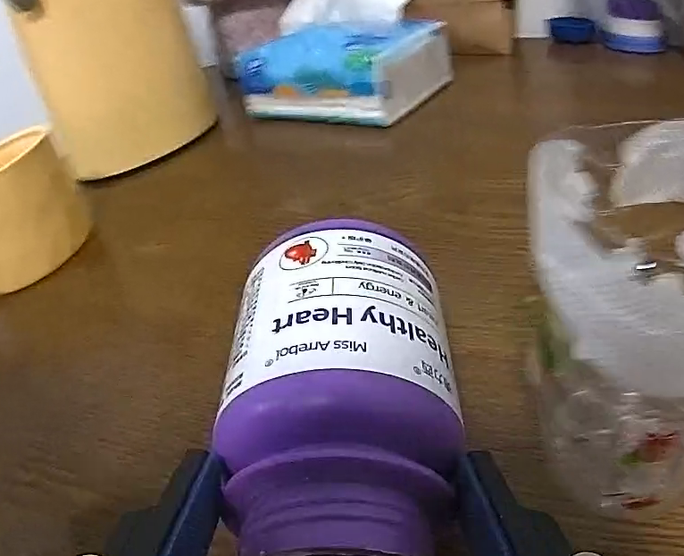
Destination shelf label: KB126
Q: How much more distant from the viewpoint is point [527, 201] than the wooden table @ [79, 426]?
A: Around 2.4 inches.
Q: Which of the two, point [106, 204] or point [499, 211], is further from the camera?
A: Point [106, 204].
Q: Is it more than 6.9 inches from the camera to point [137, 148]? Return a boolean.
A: True
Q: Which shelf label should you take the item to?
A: I should take it to the shelf labeled KB126.
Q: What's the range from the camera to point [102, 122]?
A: Around 15.0 inches.
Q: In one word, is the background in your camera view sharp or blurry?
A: Blurry
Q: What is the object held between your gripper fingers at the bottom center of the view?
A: It is a purple bottle with a white label.
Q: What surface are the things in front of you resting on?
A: A brown wooden table
